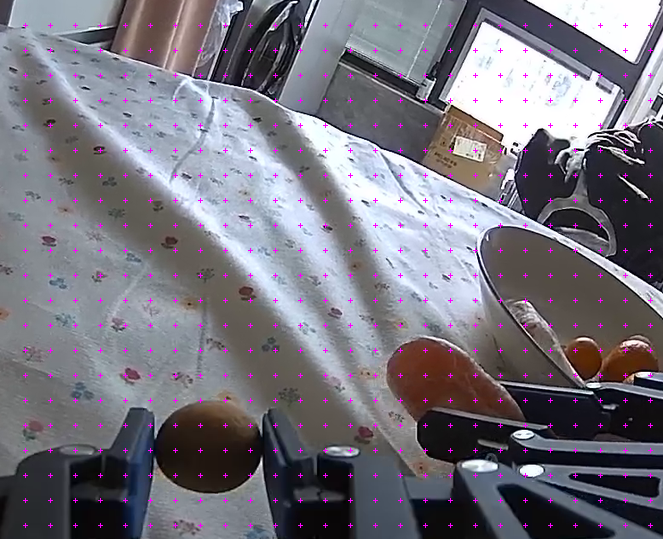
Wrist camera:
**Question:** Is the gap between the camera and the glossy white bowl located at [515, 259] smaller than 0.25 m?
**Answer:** no

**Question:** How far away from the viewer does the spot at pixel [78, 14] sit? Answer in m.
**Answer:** 0.98 m

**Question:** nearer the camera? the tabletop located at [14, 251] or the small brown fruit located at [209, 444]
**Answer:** the small brown fruit

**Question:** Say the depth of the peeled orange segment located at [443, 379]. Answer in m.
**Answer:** 0.26 m

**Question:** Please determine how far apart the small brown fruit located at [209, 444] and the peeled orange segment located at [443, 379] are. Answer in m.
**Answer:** 0.15 m

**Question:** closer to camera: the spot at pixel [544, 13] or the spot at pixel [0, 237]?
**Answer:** the spot at pixel [0, 237]

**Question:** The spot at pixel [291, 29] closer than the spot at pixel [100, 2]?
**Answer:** no

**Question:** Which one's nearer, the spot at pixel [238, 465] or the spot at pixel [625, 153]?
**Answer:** the spot at pixel [238, 465]

